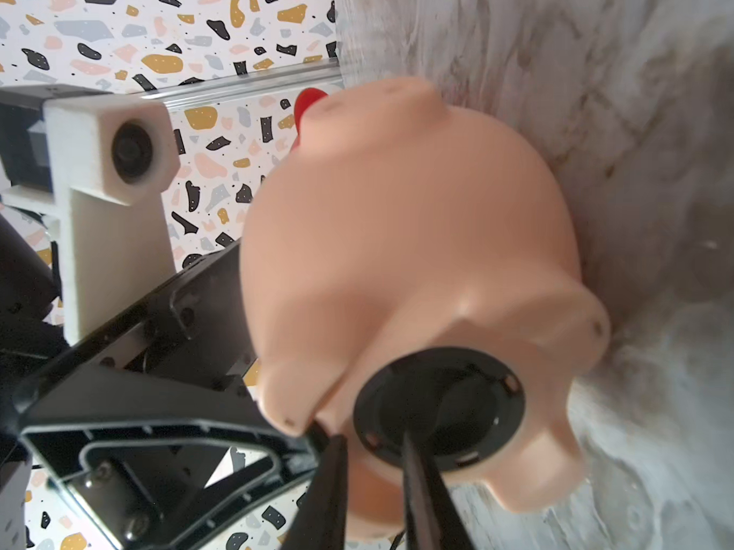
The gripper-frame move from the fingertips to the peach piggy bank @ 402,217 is 5 mm right, 58 mm up and 10 mm forward.
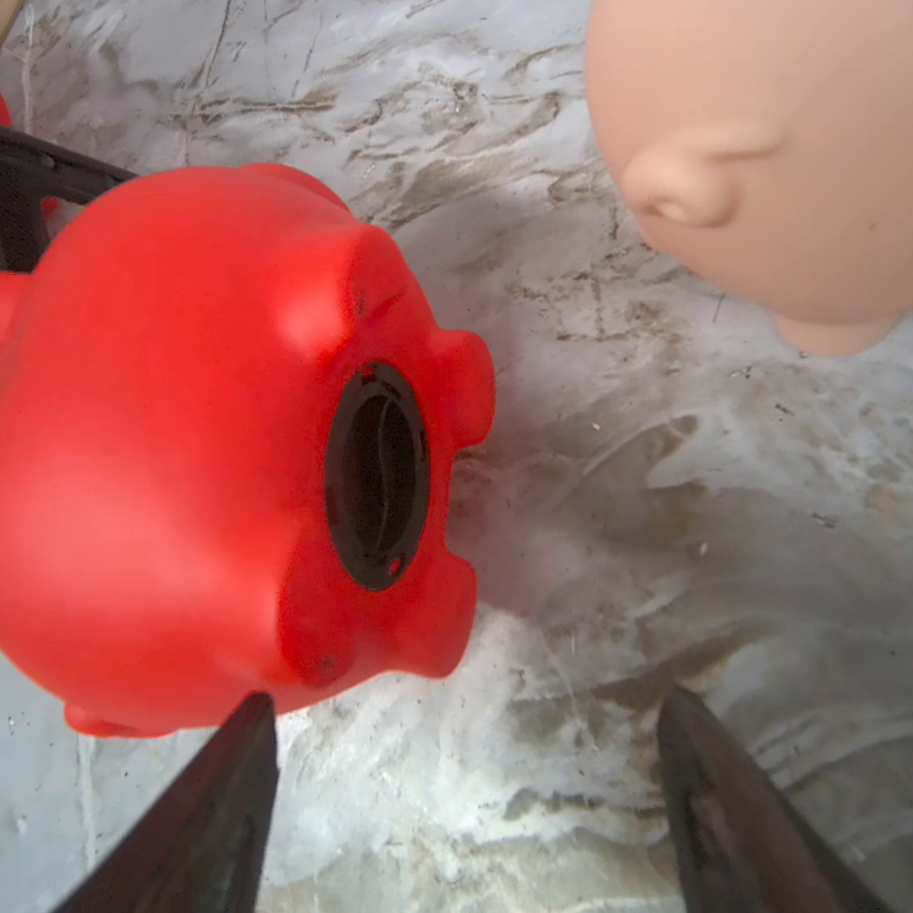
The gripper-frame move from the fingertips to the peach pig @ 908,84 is 58 mm right, 87 mm up and 25 mm forward.
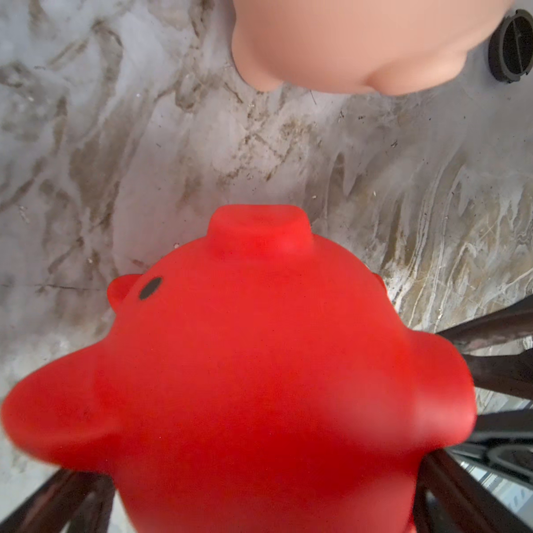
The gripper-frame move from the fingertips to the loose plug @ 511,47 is 150 mm right, 122 mm up and 158 mm forward.
